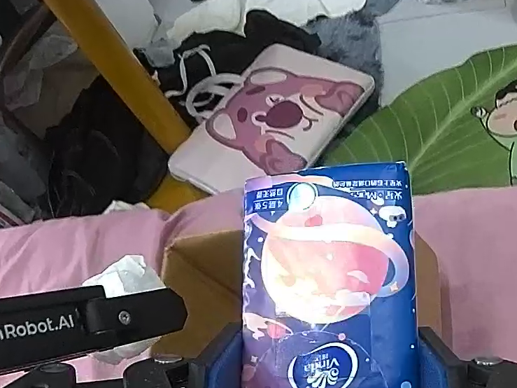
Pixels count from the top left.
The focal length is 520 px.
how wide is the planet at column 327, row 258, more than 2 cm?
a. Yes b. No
a

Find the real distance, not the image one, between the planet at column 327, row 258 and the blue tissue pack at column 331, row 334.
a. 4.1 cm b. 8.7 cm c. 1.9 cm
c

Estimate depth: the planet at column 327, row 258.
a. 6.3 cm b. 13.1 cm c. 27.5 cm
b

